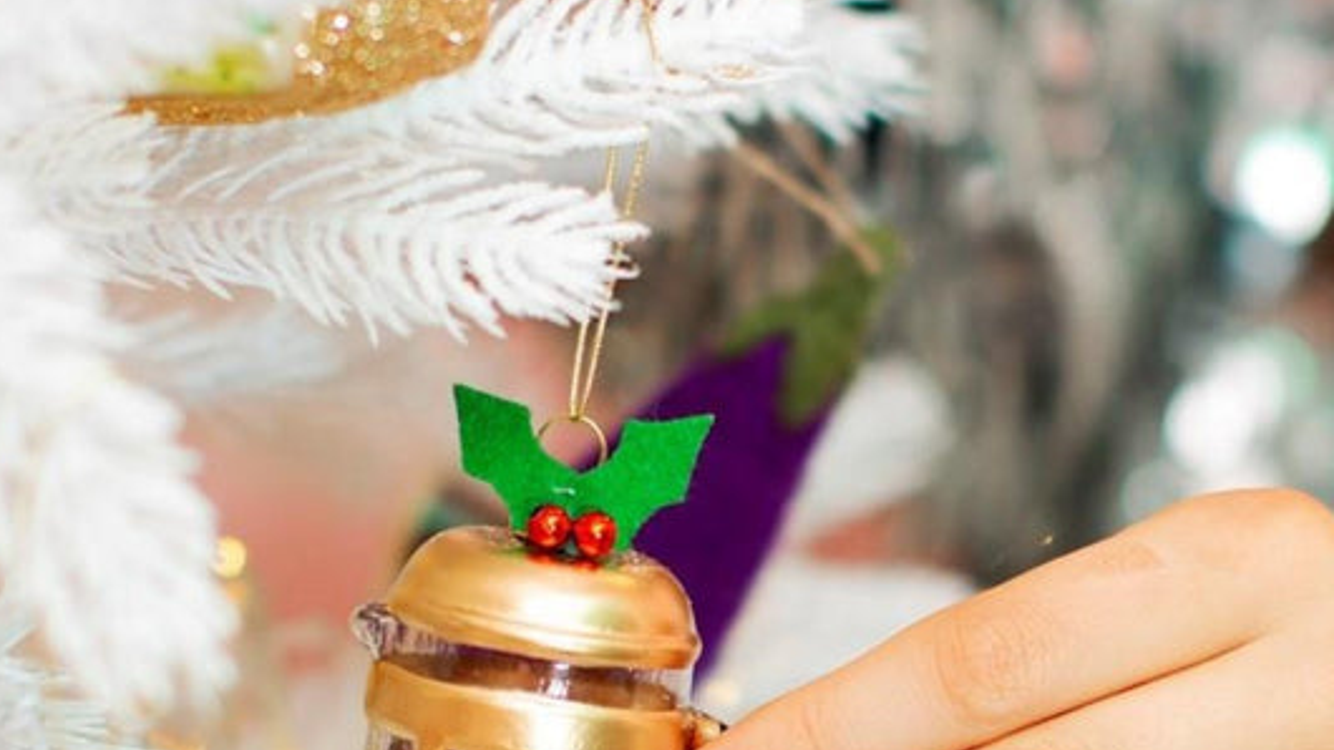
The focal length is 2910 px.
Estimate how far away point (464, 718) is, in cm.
43.4
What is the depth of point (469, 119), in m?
0.460
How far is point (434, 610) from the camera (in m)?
0.439
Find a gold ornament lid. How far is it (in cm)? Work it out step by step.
Pixel: (547, 602)
Opposite edges: (398, 577), (695, 630)
Apparent size = √((695 - 398)² + (630 - 577)²) = 302 px
Actual size ≈ 4.5 cm
Distance = focal length × actual size / apparent size = 2910 × 4.5 / 302 = 43.4 cm
